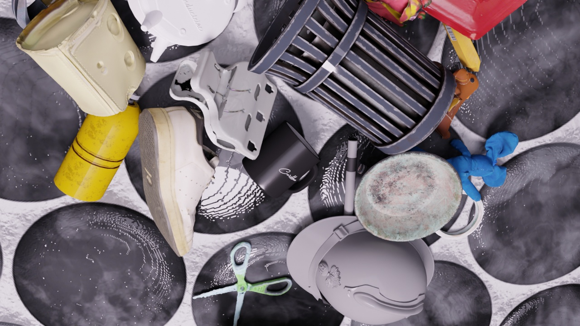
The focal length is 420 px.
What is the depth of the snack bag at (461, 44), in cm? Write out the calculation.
Edge pixels: (442, 23), (477, 71)
True size ≈ 8.7 cm
Apparent size = √((477 − 442)² + (71 − 23)²) = 59 px
Depth = focal length × true size / apparent size = 420 × 8.7 / 59 = 61.9 cm
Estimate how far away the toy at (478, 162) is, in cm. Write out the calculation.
Edge pixels: (450, 143), (518, 143)
True size ≈ 10.5 cm
Apparent size = 518 − 450 = 68 px
Depth = focal length × true size / apparent size = 420 × 10.5 / 68 = 64.9 cm
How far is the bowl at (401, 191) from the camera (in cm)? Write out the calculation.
Edge pixels: (354, 196), (461, 196)
True size ≈ 16.0 cm
Apparent size = 461 − 354 = 107 px
Depth = focal length × true size / apparent size = 420 × 16.0 / 107 = 62.8 cm
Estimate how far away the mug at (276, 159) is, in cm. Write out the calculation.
Edge pixels: (258, 185), (306, 140)
True size ≈ 9.9 cm
Apparent size = √((306 − 258)² + (185 − 140)²) = 66 px
Depth = focal length × true size / apparent size = 420 × 9.9 / 66 = 63.0 cm
